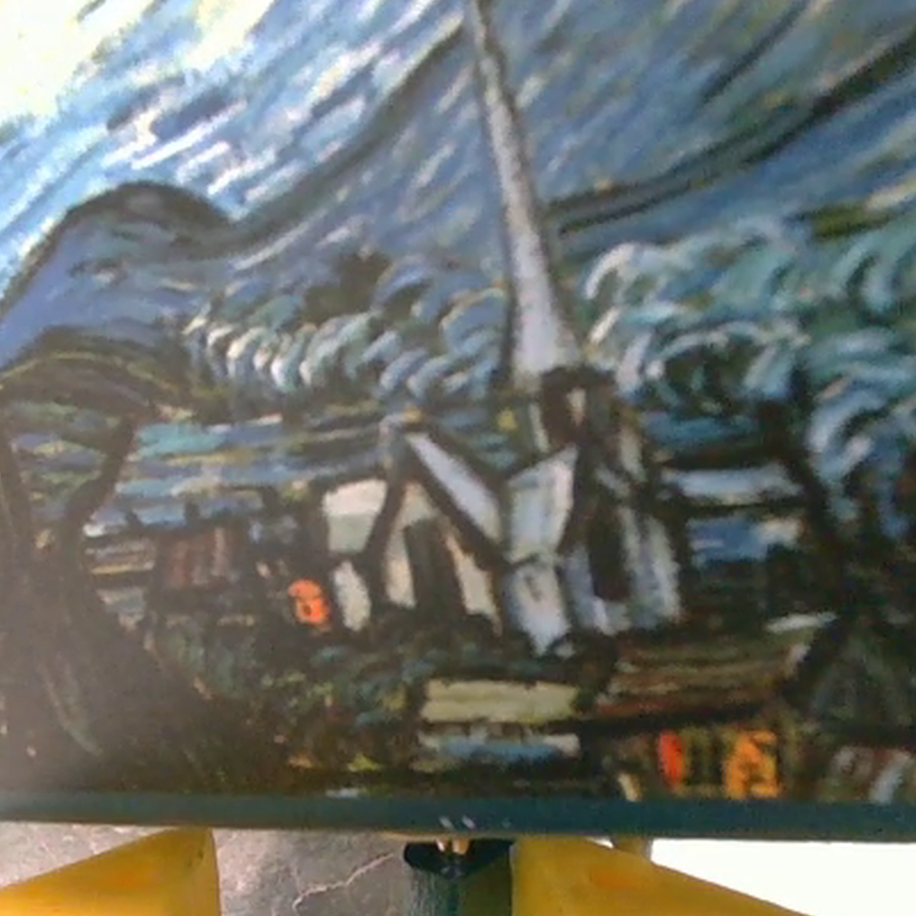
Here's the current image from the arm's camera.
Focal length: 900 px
When the padlock near (446, 860) is the comparison point, does the painted box near (380, 453) sit closer to the camera or farther from it?

Closer.

On screen, must the padlock near (446, 860) move down or up to reach the painted box near (380, 453)?

Up.

